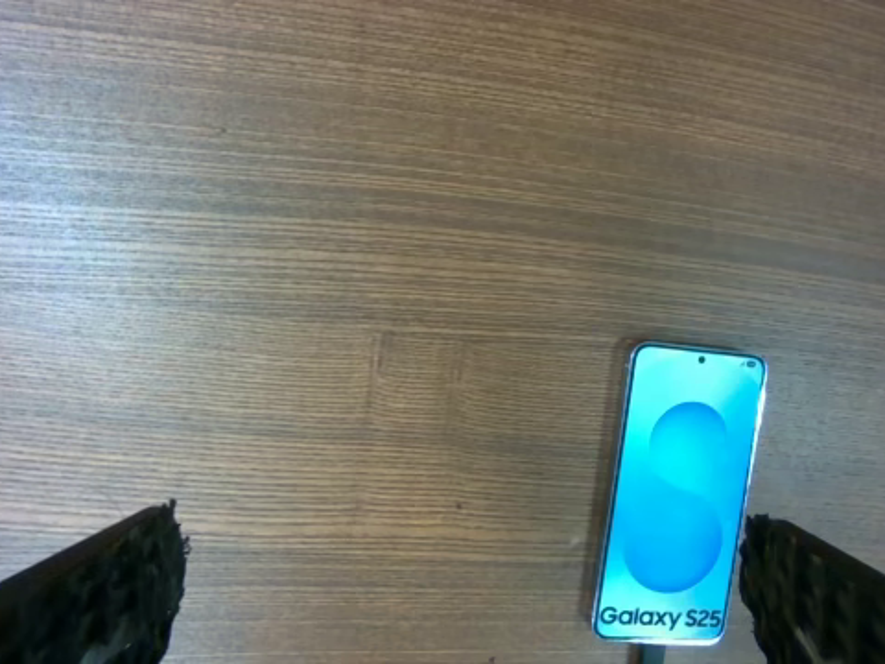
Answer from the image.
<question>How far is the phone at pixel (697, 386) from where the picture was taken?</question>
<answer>around 11.2 inches</answer>
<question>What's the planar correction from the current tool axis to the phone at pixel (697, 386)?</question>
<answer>4.2 inches right, 3.0 inches down</answer>
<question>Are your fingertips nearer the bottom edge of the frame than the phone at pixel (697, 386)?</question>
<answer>yes</answer>
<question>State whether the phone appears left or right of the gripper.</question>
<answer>right</answer>
